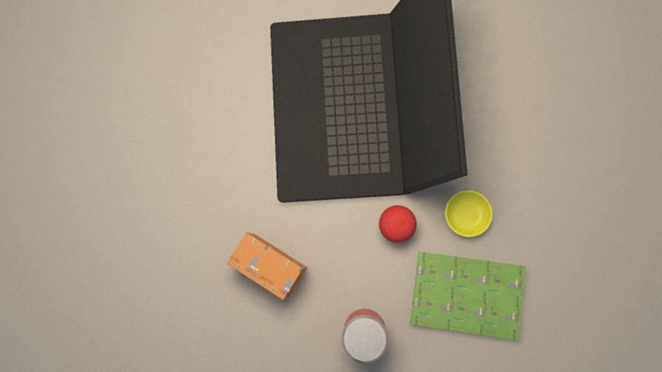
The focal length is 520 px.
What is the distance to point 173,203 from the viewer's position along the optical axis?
0.975 meters

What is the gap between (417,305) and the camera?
2.991ft

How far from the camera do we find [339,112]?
3.166 feet

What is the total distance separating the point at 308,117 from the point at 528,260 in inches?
18.66

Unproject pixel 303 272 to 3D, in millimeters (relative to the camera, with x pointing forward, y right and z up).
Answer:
(922, -49, -154)

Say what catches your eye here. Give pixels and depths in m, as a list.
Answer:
- book (468, 295): 0.909 m
- can (364, 336): 0.815 m
- laptop (367, 103): 0.965 m
- bowl (468, 213): 0.935 m

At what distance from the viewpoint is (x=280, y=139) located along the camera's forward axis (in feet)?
3.170

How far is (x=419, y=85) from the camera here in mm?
867

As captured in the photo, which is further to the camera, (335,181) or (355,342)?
(335,181)

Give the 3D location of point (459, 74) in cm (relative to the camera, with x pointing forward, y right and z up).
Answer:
(97.4, 24.2, 20.9)

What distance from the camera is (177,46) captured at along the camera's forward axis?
1.016 m

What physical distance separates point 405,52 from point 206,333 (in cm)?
62.0

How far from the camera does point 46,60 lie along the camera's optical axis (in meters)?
1.029

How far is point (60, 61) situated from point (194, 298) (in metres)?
0.542

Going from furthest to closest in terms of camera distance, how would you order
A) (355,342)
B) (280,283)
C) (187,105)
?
(187,105), (280,283), (355,342)

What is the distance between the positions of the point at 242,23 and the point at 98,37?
29.0cm

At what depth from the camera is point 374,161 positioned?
949 millimetres

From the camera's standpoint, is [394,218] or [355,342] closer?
[355,342]
